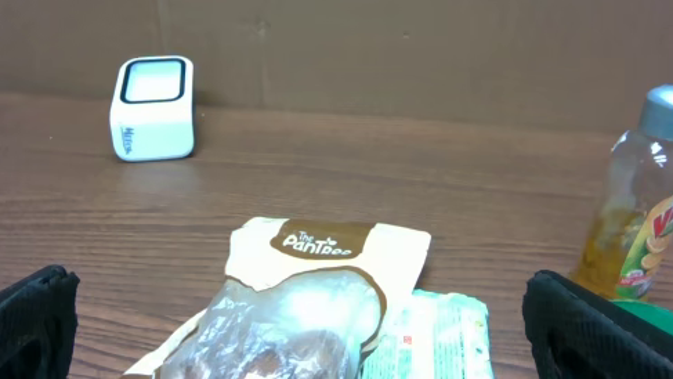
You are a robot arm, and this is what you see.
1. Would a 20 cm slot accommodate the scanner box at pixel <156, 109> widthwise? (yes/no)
Yes.
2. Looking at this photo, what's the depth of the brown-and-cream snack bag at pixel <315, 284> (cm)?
~28.8 cm.
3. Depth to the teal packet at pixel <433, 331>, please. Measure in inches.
~10.8 in.
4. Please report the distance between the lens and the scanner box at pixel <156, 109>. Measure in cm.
~49.8 cm.
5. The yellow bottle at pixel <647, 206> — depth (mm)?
~271 mm.
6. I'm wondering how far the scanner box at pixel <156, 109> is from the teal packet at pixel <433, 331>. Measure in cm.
~36.4 cm.
